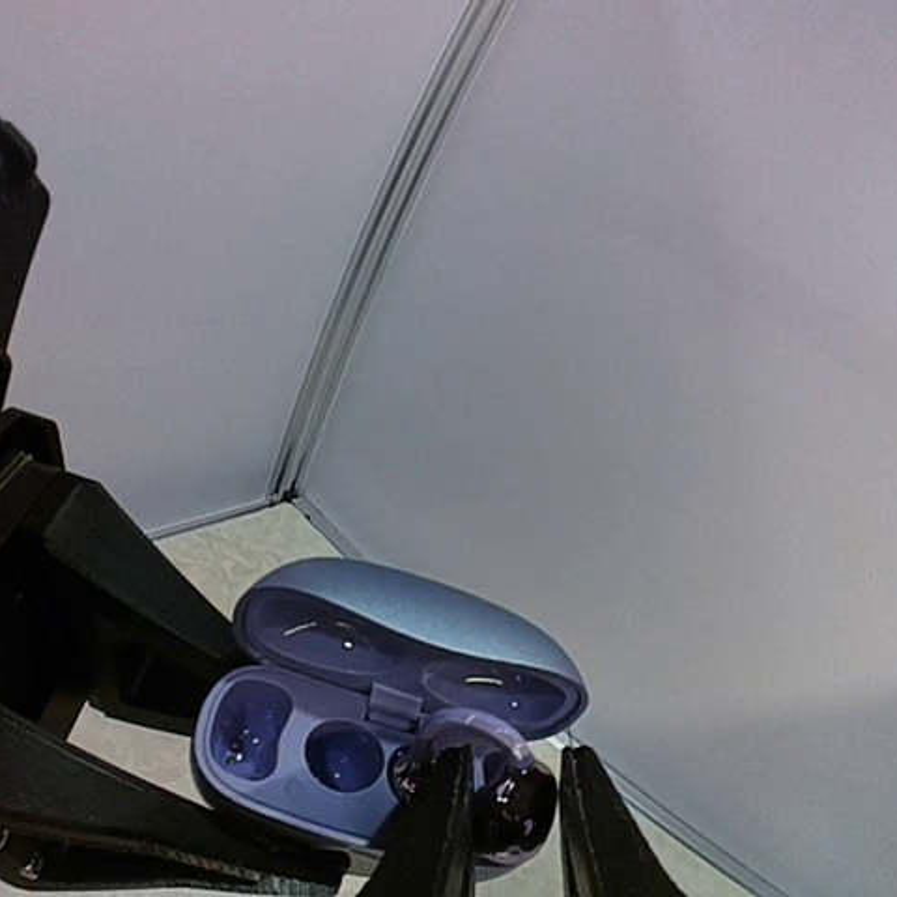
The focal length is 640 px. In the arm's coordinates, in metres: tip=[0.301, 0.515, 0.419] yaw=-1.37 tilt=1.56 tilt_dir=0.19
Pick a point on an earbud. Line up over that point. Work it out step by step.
Earbud: pixel (514, 798)
Where the gripper would land: (515, 775)
Error right in the picture: about -0.002 m
Error up in the picture: about -0.007 m
Picture right, in the arm's axes = (cos(yaw), sin(yaw)) = (cos(-1.37), sin(-1.37)) = (0.199, -0.980)
Picture up, in the arm's axes = (-sin(yaw), cos(yaw)) = (0.980, 0.199)
Move = error right * picture right + error up * picture up = -0.002 * (0.199, -0.980) + (-0.007) * (0.980, 0.199) = (-0.007, 0.001) m
New position = tip + move = (0.301, 0.515) + (-0.007, 0.001) = (0.294, 0.516) m
Length of the move = sqrt((-0.007)^2 + 0.001^2) = 0.007 m
Lined up already (within 0.02 m)? 0.007 < 0.02, so yes
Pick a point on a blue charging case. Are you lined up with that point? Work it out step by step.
Blue charging case: pixel (365, 649)
Where the gripper would land: (515, 775)
Error right in the picture: about -0.029 m
Error up in the picture: about 0.015 m
Picture right, in the arm's axes = (cos(yaw), sin(yaw)) = (cos(-1.37), sin(-1.37)) = (0.199, -0.980)
Picture up, in the arm's axes = (-sin(yaw), cos(yaw)) = (0.980, 0.199)
Move = error right * picture right + error up * picture up = -0.029 * (0.199, -0.980) + 0.015 * (0.980, 0.199) = (0.009, 0.031) m
New position = tip + move = (0.301, 0.515) + (0.009, 0.031) = (0.310, 0.546) m
Length of the move = sqrt(0.009^2 + 0.031^2) = 0.032 m
Lined up (within 0.02 m)? 0.032 >= 0.02, so no
